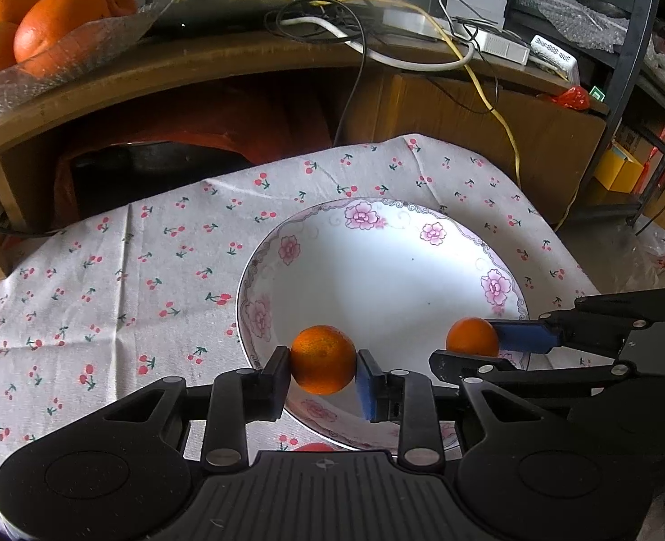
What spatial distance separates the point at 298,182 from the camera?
0.950 feet

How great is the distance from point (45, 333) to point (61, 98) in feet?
0.560

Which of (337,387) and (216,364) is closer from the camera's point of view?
(337,387)

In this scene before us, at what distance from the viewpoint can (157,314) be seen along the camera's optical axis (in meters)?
0.201

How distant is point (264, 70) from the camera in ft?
0.744

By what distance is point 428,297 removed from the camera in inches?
8.73

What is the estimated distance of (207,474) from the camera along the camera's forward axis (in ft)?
0.177

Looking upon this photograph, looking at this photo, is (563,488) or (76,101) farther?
(76,101)

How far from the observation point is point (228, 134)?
0.973 feet

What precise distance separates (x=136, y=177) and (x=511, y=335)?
37.4cm

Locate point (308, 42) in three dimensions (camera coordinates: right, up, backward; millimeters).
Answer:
(-18, 183, -225)

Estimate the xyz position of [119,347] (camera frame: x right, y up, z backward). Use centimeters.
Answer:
(-13.6, -4.9, -18.1)

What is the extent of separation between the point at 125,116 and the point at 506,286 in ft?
1.283

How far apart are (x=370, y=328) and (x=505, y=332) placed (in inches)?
3.23

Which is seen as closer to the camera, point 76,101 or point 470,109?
point 76,101

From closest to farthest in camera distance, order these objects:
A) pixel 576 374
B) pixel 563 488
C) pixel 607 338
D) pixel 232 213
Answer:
pixel 563 488
pixel 576 374
pixel 607 338
pixel 232 213

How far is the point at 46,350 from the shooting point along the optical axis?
0.167 meters

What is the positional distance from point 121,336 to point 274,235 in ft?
0.401

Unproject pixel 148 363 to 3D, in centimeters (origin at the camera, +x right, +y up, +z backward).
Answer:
(-11.3, -5.6, -17.8)

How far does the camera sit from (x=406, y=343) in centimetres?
20.0

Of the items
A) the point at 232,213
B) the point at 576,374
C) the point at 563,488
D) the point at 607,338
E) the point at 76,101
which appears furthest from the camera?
the point at 232,213

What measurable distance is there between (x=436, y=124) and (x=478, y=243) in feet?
0.555

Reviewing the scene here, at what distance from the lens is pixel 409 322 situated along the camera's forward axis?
0.209 metres
